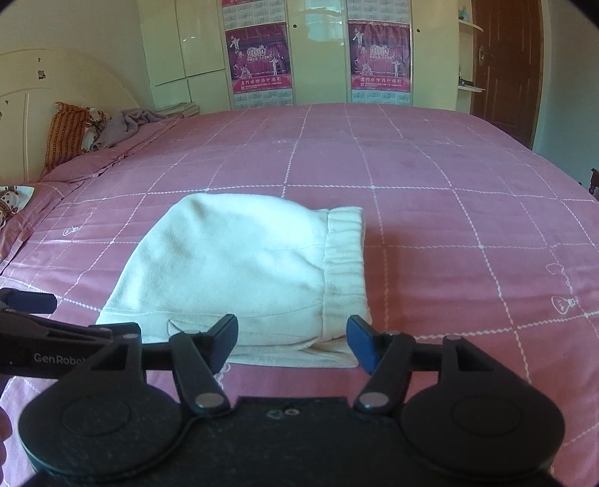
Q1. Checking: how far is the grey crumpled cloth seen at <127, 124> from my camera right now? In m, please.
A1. roughly 1.003 metres

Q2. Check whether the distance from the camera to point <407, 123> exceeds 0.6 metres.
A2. yes

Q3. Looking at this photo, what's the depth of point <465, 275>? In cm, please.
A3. roughly 29.7 centimetres

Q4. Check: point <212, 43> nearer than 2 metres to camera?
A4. yes

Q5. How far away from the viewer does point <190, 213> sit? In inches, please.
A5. roughly 14.5 inches

